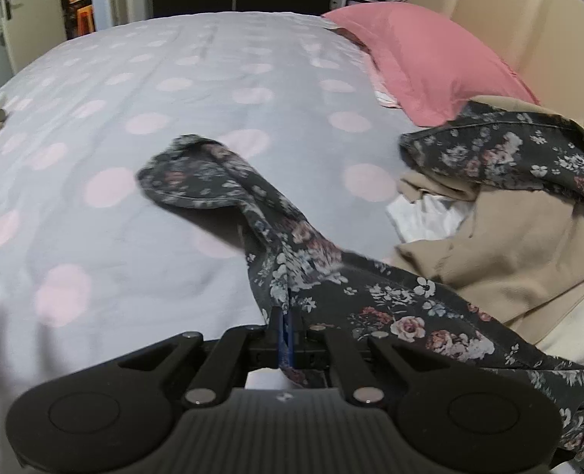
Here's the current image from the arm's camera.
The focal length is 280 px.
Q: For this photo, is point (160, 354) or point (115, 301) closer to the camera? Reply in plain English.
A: Pretty sure it's point (160, 354).
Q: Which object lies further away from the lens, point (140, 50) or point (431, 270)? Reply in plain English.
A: Point (140, 50), I'd say.
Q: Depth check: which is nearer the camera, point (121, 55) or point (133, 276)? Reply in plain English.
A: It's point (133, 276).
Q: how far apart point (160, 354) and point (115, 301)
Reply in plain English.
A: Estimated: 7.8 inches.
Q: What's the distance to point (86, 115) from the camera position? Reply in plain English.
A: About 16.3 inches from the camera.
